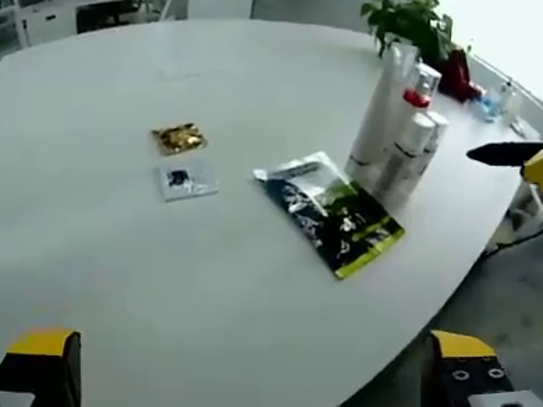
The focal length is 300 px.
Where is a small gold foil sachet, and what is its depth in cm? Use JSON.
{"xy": [181, 138], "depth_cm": 38.5}
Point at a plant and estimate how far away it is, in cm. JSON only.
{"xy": [411, 20], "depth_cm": 74.0}
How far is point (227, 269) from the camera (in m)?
0.256
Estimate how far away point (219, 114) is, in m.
0.444
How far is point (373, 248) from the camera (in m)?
0.291
